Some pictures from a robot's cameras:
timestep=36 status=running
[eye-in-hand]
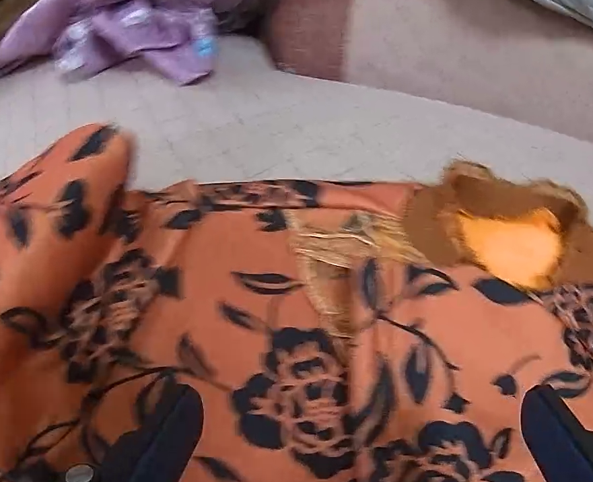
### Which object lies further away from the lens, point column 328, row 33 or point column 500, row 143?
point column 328, row 33

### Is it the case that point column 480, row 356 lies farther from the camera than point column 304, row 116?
no

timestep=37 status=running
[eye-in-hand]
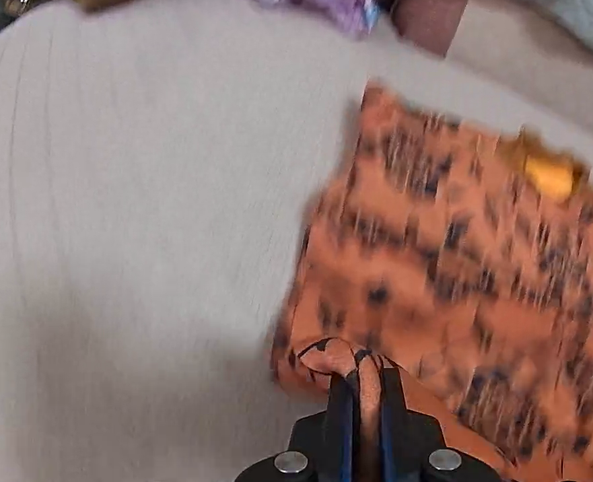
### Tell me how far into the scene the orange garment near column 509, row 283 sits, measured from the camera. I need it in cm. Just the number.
29.4

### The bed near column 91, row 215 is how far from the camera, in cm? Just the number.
27.4

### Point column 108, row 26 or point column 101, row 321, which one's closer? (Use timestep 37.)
point column 101, row 321

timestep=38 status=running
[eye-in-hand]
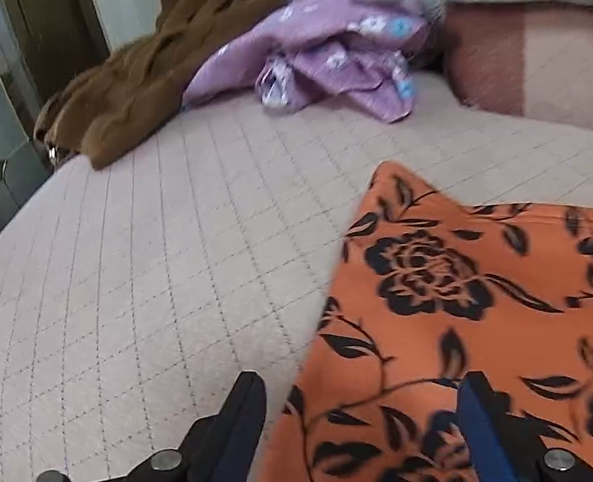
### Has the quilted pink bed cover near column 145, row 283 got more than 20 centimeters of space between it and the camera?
yes

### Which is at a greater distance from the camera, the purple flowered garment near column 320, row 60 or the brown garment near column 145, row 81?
brown garment

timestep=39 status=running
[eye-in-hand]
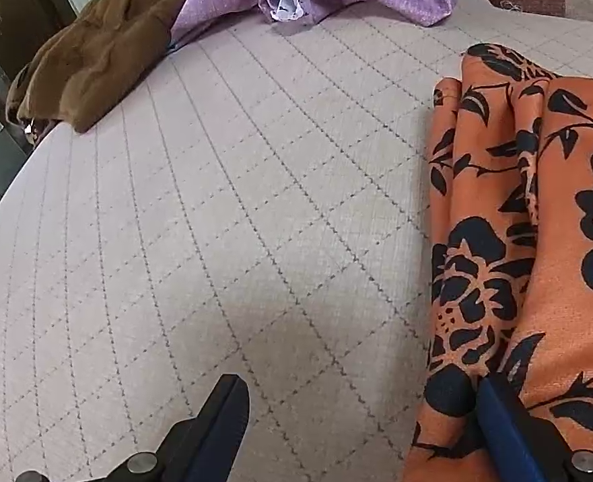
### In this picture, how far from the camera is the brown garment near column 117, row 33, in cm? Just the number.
40.0

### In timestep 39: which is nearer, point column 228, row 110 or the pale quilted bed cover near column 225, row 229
pale quilted bed cover near column 225, row 229

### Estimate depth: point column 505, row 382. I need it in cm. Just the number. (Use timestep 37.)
24.2

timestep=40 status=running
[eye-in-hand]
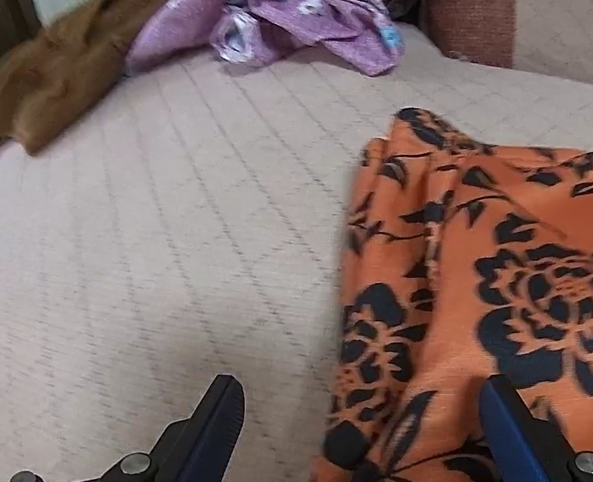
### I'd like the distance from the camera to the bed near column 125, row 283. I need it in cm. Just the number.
24.1

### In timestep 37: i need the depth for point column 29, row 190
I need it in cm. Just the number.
27.7

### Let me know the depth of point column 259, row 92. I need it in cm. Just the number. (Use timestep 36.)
37.7

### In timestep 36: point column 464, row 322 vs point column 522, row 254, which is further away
point column 522, row 254

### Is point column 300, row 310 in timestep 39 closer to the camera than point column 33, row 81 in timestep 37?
yes

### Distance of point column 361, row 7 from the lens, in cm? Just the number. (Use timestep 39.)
36.5

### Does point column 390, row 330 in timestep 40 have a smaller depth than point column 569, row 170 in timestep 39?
no

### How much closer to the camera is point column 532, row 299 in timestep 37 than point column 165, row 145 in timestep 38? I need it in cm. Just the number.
20.5

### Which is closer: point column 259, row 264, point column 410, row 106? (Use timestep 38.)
point column 259, row 264

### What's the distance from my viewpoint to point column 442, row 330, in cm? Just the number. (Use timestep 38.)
19.9

